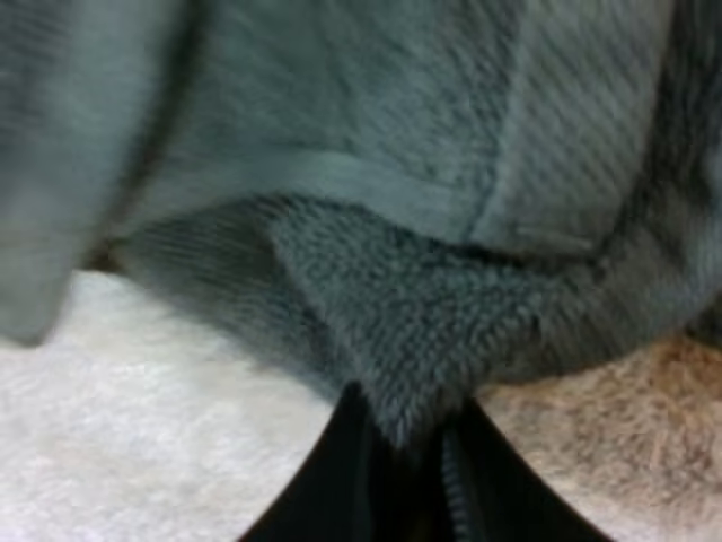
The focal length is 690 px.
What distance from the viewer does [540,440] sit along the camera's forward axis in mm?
130

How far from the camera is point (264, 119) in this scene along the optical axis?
0.14 metres

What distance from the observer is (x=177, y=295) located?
16.6cm

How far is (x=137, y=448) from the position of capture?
0.23 m

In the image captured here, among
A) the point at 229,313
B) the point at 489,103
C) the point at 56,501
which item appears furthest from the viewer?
the point at 56,501

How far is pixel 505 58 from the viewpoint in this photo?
10.9cm

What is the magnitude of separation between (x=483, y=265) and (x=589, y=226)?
0.02m

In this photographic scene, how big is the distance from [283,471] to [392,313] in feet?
0.36

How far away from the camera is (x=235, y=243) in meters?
0.15

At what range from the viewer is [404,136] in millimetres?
122

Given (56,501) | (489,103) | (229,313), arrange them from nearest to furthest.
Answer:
(489,103) → (229,313) → (56,501)

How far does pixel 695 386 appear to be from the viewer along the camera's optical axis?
0.402 ft

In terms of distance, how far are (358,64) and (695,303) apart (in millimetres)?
70

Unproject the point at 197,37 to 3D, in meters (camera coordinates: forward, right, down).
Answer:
(0.141, -0.035, -0.050)

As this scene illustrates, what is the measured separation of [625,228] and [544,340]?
0.87 inches

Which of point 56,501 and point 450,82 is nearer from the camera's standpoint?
point 450,82

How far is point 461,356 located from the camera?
0.10 meters

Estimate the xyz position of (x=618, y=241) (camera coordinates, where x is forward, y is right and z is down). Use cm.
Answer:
(11.2, 4.0, -0.7)

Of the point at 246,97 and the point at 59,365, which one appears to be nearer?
the point at 246,97

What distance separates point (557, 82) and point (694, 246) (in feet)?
0.11

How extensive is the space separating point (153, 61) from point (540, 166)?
0.283ft

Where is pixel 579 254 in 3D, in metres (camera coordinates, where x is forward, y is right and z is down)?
(0.113, 0.034, -0.004)

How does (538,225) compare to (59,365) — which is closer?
(538,225)
